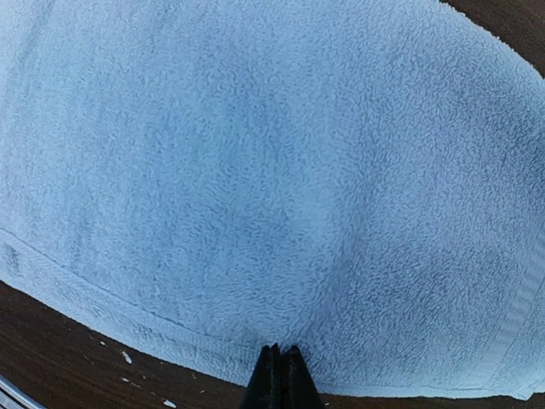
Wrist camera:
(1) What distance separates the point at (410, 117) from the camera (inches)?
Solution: 3.7 inches
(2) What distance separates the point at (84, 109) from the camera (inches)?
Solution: 3.7 inches
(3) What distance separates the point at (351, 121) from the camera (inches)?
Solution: 3.7 inches
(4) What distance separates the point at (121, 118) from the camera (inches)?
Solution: 3.7 inches
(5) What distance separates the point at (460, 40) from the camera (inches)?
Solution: 3.5 inches
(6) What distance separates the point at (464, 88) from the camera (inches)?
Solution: 3.6 inches
